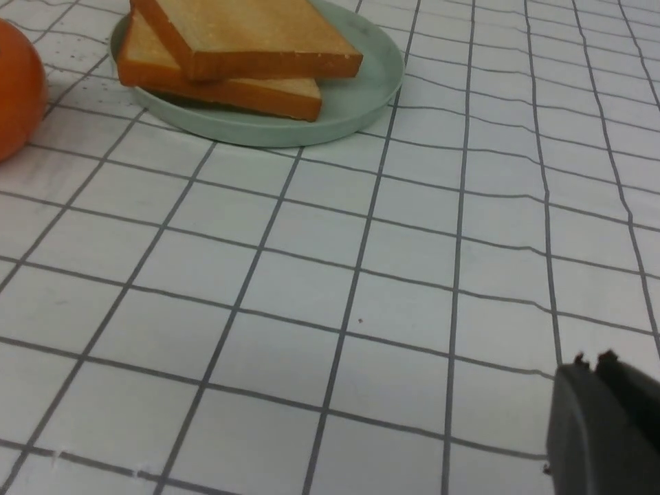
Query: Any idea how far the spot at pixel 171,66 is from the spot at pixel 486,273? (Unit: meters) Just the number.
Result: 0.20
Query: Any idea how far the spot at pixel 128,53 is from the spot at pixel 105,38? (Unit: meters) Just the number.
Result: 0.10
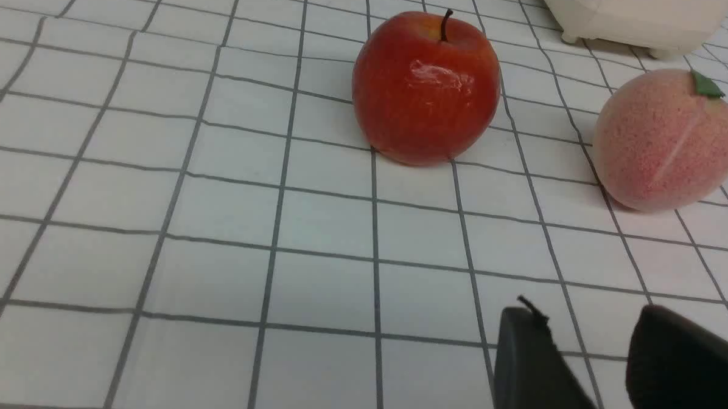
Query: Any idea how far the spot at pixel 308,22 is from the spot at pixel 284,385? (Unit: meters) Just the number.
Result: 0.29
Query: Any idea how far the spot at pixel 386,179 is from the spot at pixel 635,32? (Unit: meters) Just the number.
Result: 0.27
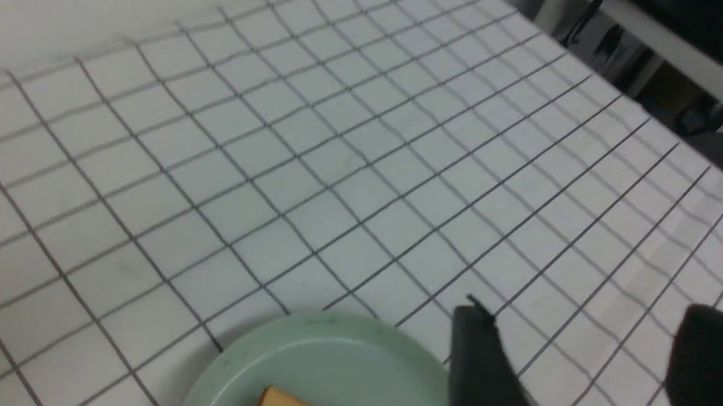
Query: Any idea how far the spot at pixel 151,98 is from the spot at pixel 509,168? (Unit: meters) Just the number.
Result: 0.34
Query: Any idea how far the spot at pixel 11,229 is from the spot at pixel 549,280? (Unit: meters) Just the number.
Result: 0.42
